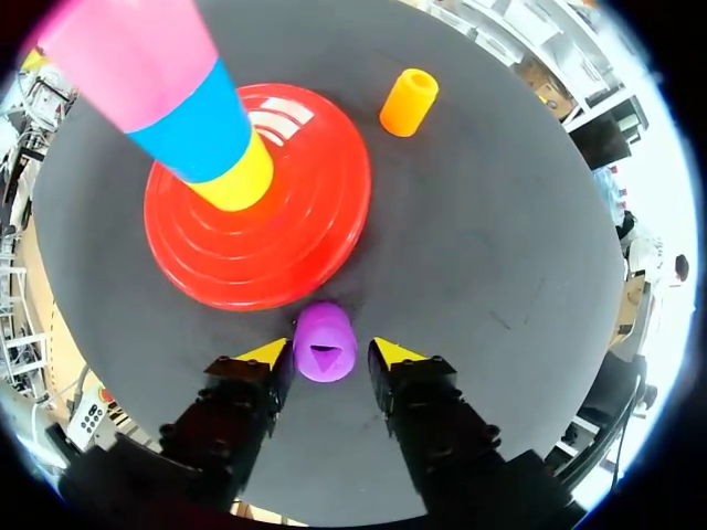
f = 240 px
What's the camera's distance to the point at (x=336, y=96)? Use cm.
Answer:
16cm
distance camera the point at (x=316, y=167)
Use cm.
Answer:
13cm
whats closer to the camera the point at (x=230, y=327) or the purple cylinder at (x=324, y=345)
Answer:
the purple cylinder at (x=324, y=345)
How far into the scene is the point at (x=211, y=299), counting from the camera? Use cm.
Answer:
13cm
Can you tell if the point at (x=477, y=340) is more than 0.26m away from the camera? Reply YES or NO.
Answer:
NO
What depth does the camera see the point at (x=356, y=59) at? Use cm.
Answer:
17cm
